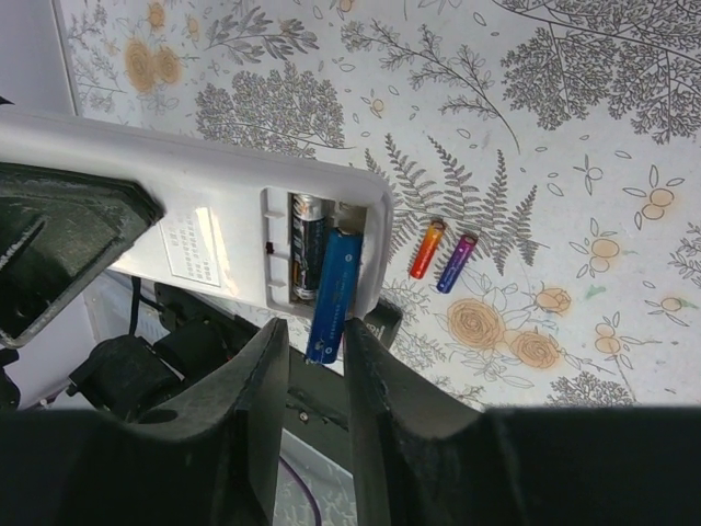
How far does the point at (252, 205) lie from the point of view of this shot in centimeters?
12.9 cm
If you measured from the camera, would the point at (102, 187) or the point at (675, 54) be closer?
the point at (102, 187)
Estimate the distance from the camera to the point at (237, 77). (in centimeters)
36.0 cm
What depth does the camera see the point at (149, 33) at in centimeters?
39.5 cm
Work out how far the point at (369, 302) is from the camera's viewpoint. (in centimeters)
14.9 cm
